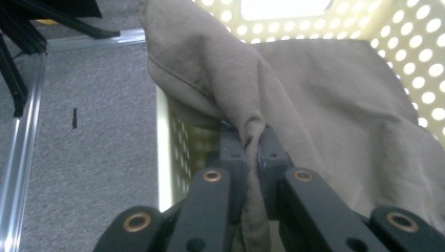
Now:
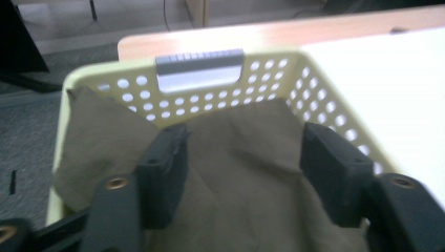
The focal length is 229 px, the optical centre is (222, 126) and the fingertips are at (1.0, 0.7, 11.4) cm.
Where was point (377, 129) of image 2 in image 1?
out of view
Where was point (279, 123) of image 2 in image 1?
[364, 62]
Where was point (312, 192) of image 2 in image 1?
[399, 135]
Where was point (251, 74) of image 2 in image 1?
[342, 2]
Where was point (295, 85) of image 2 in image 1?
[390, 20]
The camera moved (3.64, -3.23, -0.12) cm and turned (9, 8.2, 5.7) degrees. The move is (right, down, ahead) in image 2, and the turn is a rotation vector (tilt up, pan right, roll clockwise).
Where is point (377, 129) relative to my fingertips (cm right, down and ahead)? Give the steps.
Same point in image 1: out of view, so can't triangulate
Depth by eye ≈ 28.1 cm
Right of the camera ≈ 19.2 cm
Down from the camera ≈ 0.4 cm
From the fingertips = (right, down, depth) - fingertips = (19.2, 0.4, 28.1) - (1.0, 0.7, 11.4) = (18.2, -0.3, 16.7) cm
Would the fingertips close on that exact spot? no
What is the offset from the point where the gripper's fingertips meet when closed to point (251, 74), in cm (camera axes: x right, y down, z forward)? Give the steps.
Same point in image 1: (342, 2)
Lens distortion: small
Corrected for the turn = (342, 2) rotated by (-9, -8.2, -5.7) degrees = (287, 42)
Parallax in x = 287 - 251 = 36 px
Pixels from centre = 287 - 222 = 65 px
Depth = (focal length × move right - pixels from centre × move ahead) / parallax = (229 × 3.64 - 65 × (-0.12)) / 36 = (833.56 - (-7.8)) / 36 = 841.36 / 36 = 23.4 cm
Right of the camera = (x - centre x) × depth / focal length = (251 - 222) × 23.4 / 229 = 3.0 cm
Down from the camera = (y - centre y) × depth / focal length = (74 - 126) × 23.4 / 229 = -5.3 cm
From the fingertips = (right, down, depth) - fingertips = (3.0, -5.3, 23.4) - (1.0, 0.7, 11.4) = (2.0, -6.0, 12.0) cm
Would the fingertips close on that exact spot? no
